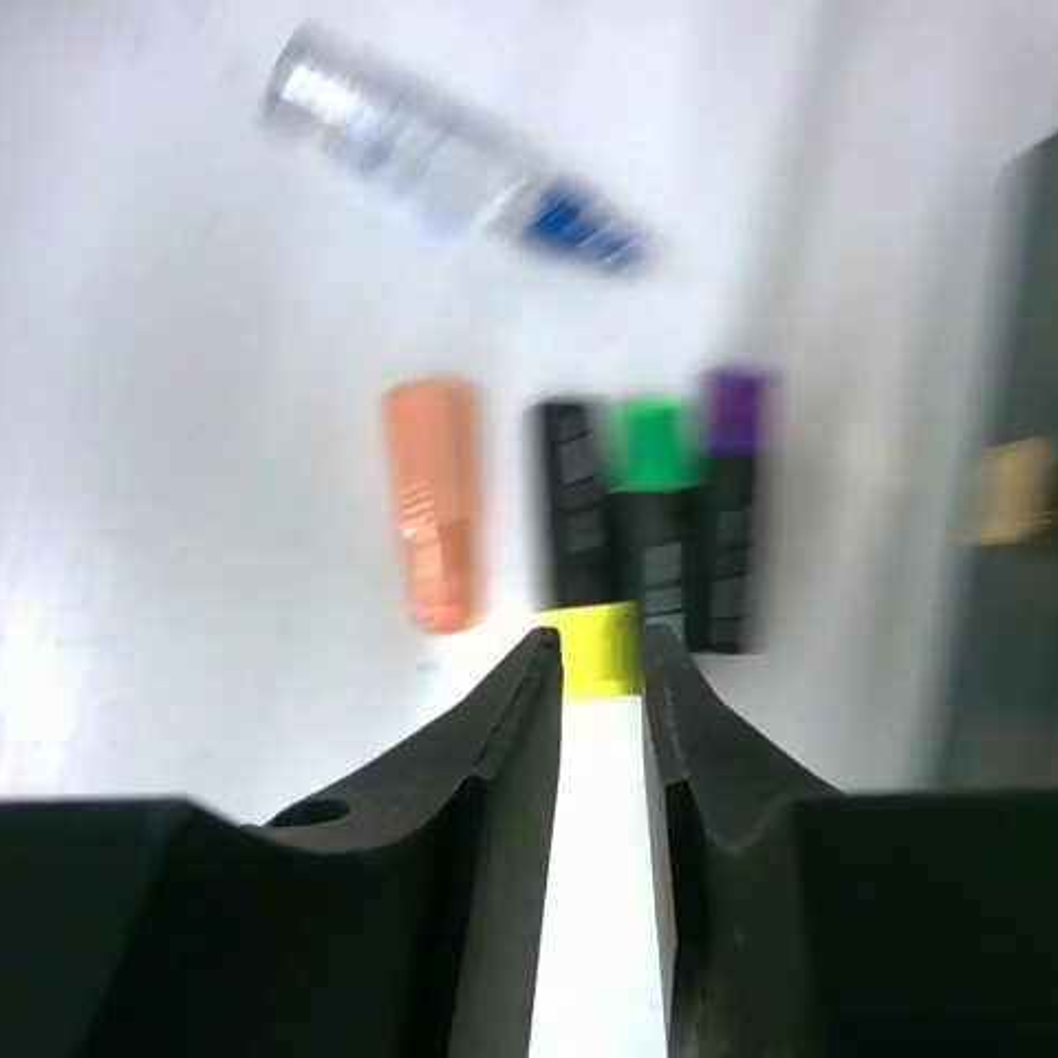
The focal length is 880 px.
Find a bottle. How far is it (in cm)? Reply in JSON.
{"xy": [415, 144], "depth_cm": 28.4}
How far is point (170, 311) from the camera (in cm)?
28.0
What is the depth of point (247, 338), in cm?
28.6
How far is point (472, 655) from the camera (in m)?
0.300
